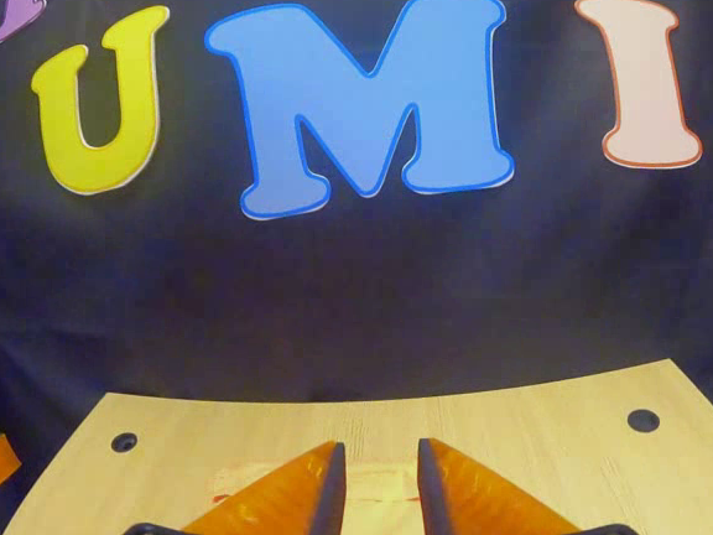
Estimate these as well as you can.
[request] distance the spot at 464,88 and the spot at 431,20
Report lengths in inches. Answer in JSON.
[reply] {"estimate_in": 4.5}
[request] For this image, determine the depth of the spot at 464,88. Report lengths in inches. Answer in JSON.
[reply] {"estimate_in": 17.1}
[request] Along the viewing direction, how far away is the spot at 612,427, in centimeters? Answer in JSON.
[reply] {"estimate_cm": 44.2}
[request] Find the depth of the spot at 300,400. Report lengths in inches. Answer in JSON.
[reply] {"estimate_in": 25.2}
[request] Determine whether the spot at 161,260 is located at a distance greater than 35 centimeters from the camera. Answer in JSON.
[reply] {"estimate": true}
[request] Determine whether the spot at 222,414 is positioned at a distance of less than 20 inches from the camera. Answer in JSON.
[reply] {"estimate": false}
